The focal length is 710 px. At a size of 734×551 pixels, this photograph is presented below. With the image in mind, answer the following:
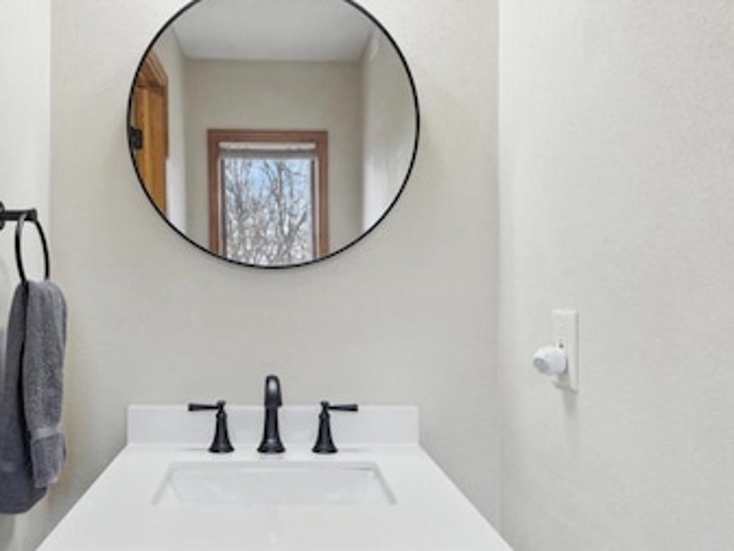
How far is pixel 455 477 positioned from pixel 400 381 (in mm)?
250

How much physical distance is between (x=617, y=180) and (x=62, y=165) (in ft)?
3.75

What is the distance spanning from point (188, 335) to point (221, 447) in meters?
0.26

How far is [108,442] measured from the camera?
5.06ft

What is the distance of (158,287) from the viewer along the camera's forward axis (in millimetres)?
1566

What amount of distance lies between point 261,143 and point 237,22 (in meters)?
0.27

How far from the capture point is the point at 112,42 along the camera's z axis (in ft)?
5.09

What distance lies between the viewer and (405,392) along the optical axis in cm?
164

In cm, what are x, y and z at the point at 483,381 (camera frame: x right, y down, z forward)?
(26, 24, 166)

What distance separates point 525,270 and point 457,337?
25 centimetres

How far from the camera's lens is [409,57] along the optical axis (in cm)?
165

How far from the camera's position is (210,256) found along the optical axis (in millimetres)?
1585

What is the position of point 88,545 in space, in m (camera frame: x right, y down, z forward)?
(-0.39, 0.38, 0.96)

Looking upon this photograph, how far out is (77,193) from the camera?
60.8 inches

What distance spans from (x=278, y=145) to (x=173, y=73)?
0.94 feet

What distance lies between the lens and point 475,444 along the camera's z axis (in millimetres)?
1658

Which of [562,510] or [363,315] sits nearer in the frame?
[562,510]

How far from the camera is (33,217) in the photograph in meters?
1.21

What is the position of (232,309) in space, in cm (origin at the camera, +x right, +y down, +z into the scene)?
(-31, 8, 159)

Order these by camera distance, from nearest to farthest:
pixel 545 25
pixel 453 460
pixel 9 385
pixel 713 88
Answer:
pixel 713 88, pixel 9 385, pixel 545 25, pixel 453 460

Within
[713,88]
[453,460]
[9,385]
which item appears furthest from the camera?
[453,460]

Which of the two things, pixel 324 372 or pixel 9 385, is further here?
pixel 324 372

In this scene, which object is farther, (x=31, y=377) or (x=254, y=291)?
(x=254, y=291)
